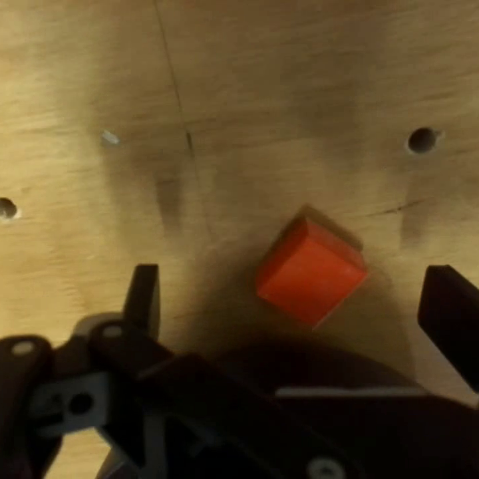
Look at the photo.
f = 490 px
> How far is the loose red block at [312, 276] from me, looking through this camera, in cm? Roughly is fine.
That's 18 centimetres.
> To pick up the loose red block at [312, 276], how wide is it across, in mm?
Approximately 35 millimetres.
